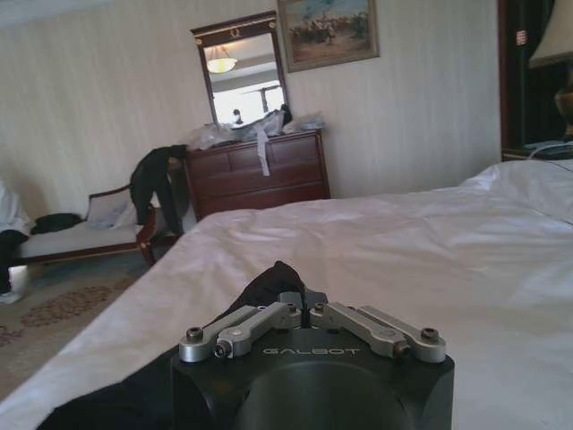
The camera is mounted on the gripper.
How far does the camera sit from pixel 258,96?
Approx. 3.144 metres

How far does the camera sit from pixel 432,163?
Approx. 3.202 metres

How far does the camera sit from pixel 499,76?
Approx. 2.973 metres

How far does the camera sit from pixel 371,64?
Approx. 3.036 metres

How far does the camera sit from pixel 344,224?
Approx. 1.086 metres

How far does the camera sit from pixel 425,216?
Approx. 1.030 metres

